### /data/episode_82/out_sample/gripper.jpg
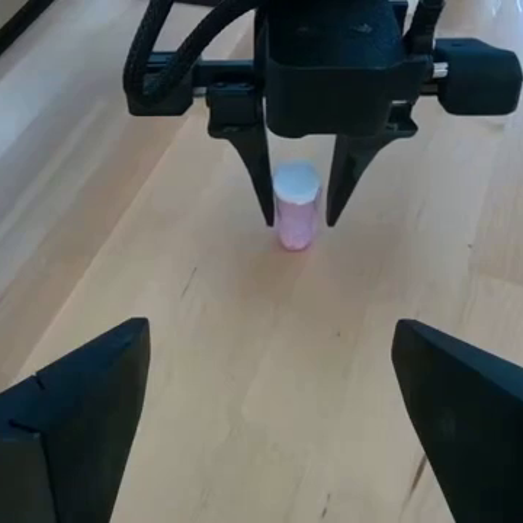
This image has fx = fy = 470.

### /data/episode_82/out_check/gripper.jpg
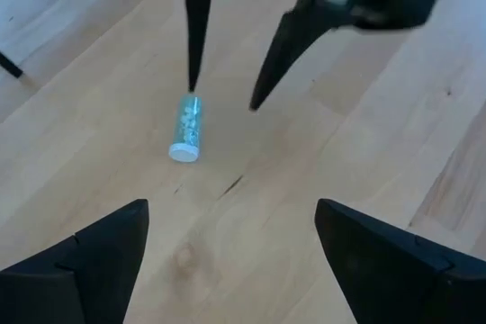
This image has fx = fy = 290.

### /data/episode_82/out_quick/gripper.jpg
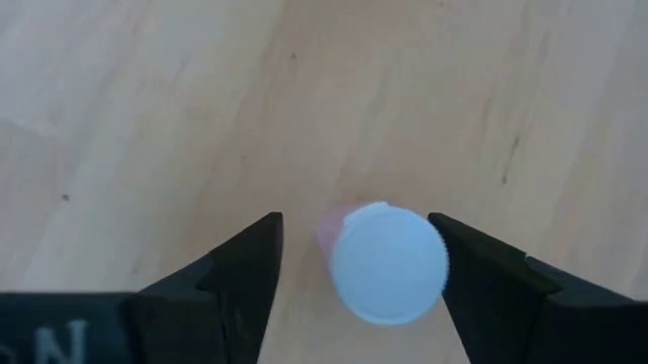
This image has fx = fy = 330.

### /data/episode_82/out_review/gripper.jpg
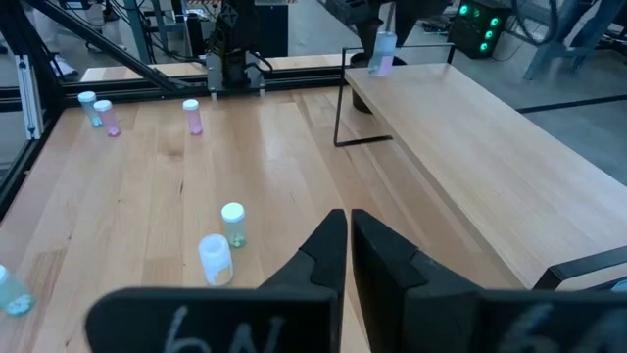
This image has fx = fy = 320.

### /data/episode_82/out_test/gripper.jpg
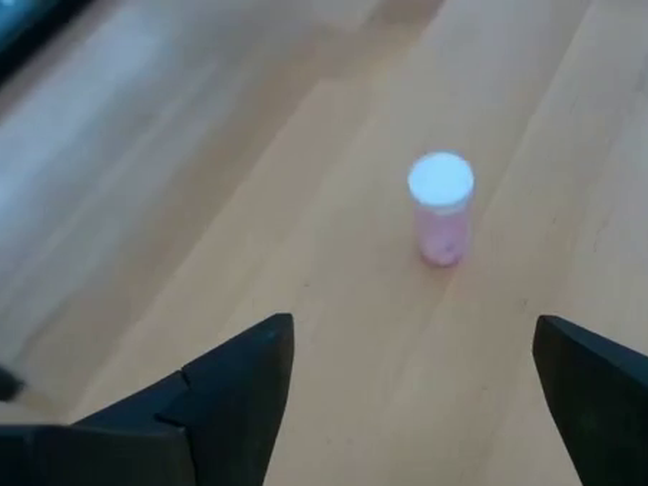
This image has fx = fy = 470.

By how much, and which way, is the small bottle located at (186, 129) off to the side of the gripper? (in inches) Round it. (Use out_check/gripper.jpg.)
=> 1in left.
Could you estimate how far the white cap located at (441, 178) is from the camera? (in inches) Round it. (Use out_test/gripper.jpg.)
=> 8in.
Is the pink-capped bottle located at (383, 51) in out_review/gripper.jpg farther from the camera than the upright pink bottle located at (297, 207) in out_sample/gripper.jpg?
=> Yes.
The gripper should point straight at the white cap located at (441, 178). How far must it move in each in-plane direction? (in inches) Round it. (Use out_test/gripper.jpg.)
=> 1in right / 1in up.
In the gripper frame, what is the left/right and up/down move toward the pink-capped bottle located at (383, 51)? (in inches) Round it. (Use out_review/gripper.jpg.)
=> 4in right / 2in up.
